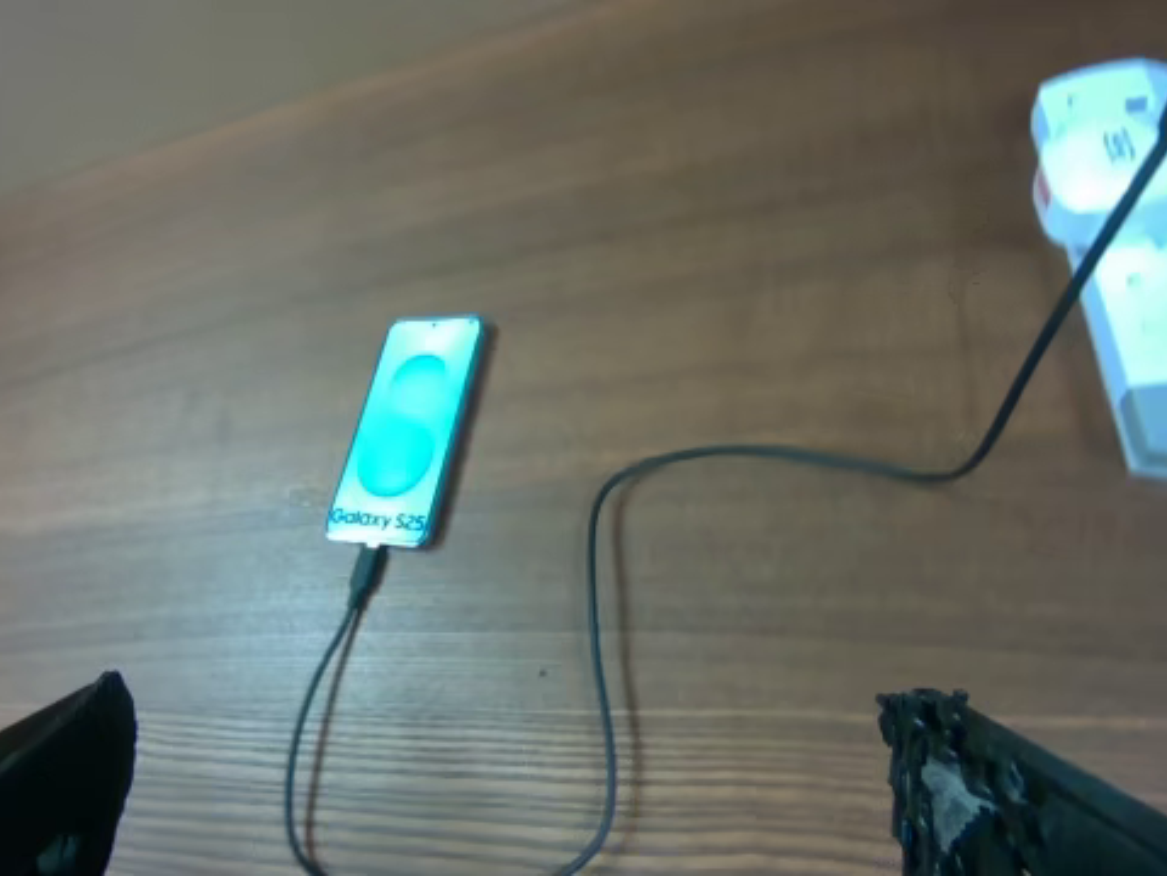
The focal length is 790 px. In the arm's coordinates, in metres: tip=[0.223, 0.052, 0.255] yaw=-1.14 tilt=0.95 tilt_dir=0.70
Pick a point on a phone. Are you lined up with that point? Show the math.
Phone: pixel (385, 507)
Where the gripper would land if it went straight down: (745, 810)
Gap right in the picture ≈ -0.178 m
Gap up in the picture ≈ 0.157 m
Picture right, in the arm's axes = (cos(yaw), sin(yaw)) = (cos(-1.14), sin(-1.14)) = (0.418, -0.909)
Picture up, in the arm's axes = (-sin(yaw), cos(yaw)) = (0.909, 0.418)
Move = gap right × picture right + gap up × picture up = -0.178 × (0.418, -0.909) + 0.157 × (0.909, 0.418) = (0.068, 0.227) m
Target = tip + move = (0.223, 0.052) + (0.068, 0.227) = (0.291, 0.279) m
Distance to move = √(0.068² + 0.227²) = 0.237 m
Lined up (within 0.02 m)? 0.237 ≥ 0.02, so no
